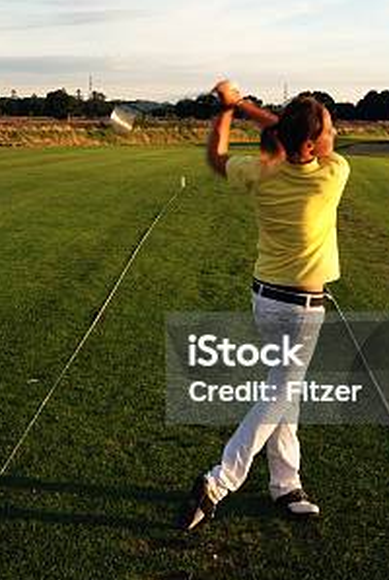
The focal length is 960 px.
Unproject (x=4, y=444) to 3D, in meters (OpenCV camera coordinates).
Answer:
(-1.41, 1.14, 7.50)

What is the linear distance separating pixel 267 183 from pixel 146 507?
224 cm

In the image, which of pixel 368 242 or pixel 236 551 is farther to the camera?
pixel 368 242

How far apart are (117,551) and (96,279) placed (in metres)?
8.40

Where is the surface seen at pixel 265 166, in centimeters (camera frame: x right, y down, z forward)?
(42, -74, 570)

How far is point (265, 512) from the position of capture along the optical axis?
6.40 meters

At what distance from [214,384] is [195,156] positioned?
37199 mm

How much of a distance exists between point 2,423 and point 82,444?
2.74 ft

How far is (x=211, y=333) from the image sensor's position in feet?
35.9

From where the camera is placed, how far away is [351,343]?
10608 millimetres

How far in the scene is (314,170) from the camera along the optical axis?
5703mm

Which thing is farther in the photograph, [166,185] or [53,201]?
[166,185]

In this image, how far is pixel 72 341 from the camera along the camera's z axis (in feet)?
34.3

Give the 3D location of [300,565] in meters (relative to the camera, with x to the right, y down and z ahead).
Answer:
(0.60, 1.53, 5.61)

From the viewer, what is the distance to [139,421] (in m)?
8.05

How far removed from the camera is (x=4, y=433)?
25.4 ft

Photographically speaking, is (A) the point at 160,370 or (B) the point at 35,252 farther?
(B) the point at 35,252

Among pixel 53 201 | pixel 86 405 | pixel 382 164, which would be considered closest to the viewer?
pixel 86 405

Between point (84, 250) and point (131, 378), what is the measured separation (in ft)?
25.4

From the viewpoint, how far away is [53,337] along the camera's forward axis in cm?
1068

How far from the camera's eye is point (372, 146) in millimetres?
58566

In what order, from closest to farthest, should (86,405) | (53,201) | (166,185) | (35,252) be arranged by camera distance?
1. (86,405)
2. (35,252)
3. (53,201)
4. (166,185)

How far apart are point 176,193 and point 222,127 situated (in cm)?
2049
